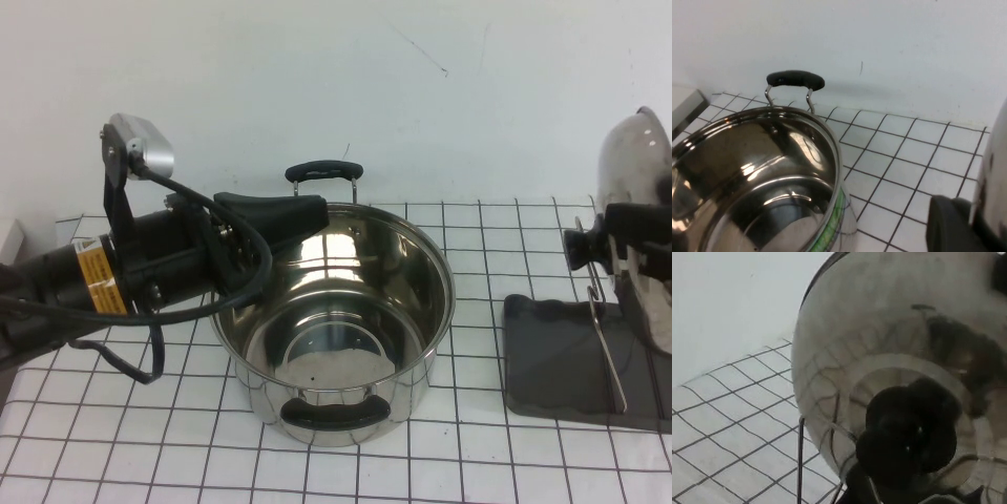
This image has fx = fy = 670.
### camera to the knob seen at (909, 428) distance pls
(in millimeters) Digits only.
373

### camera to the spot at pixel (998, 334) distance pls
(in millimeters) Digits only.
340

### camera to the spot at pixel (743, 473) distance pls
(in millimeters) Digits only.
621

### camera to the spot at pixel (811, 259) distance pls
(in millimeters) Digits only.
786

